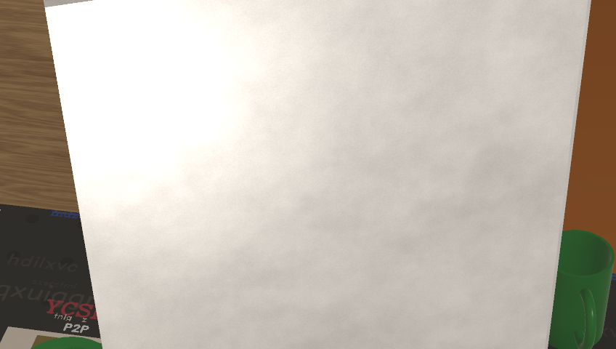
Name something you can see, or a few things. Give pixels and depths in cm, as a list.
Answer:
- mug (581, 292): 129.2 cm

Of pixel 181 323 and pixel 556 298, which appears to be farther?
pixel 556 298

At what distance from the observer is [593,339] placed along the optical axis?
128.6 cm

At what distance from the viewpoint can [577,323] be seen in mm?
1323

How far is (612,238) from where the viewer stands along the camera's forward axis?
281.2cm

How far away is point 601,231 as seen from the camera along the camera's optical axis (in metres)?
2.828

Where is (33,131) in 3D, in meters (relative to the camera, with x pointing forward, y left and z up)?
(2.612, 0.511, 0.079)

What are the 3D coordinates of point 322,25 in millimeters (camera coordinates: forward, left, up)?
(739, -7, 79)

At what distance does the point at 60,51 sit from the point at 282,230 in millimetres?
184

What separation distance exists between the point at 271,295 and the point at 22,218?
0.719 metres

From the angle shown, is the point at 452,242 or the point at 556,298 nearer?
the point at 452,242

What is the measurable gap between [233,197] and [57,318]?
647 millimetres

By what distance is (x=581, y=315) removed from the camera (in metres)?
1.316

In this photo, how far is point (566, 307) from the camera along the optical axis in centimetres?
131.3

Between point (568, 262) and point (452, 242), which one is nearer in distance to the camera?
point (452, 242)

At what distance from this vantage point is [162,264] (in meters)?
0.819

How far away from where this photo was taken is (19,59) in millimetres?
2507

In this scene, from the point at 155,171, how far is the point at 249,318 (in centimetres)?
13.6
